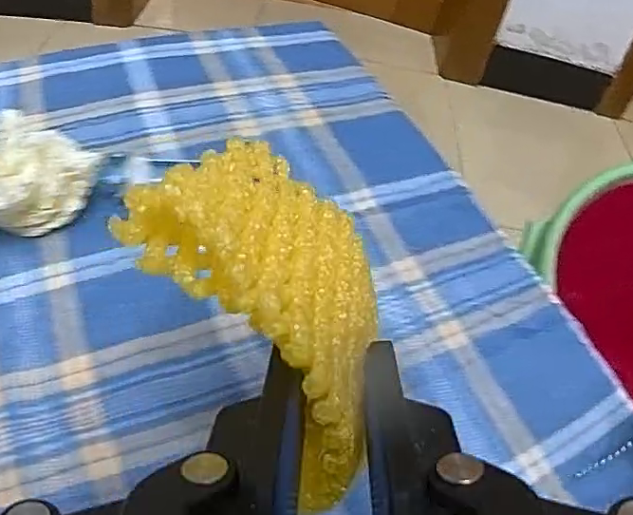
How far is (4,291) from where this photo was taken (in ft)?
0.73

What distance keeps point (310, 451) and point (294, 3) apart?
1.56 meters

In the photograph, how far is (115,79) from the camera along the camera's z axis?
0.32 m

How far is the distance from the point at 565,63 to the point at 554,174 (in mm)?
319

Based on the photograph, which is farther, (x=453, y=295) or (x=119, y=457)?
(x=453, y=295)

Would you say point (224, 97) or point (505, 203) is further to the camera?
point (505, 203)

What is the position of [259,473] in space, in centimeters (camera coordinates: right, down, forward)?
(-0.8, 3.2, 8.1)

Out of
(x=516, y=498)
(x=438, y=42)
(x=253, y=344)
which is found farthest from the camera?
(x=438, y=42)

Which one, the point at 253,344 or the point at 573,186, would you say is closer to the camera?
the point at 253,344

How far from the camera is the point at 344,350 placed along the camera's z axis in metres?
0.11

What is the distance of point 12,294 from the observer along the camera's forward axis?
22.3 cm

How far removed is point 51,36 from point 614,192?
1324 millimetres

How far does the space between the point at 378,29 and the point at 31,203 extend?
140.4cm

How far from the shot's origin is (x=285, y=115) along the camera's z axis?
1.068ft

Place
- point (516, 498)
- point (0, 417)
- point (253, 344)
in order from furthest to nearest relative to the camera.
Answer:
1. point (253, 344)
2. point (0, 417)
3. point (516, 498)

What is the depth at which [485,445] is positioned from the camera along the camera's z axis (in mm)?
217

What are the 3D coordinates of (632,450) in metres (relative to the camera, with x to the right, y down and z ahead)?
(0.137, 0.088, 0.221)

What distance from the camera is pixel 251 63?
13.93 inches

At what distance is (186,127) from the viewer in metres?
0.30

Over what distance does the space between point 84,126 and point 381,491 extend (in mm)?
271

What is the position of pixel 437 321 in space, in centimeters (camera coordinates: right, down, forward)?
(5.2, 2.8, 25.0)

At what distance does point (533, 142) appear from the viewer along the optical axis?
1.28 m

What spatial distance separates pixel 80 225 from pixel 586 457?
24.3cm
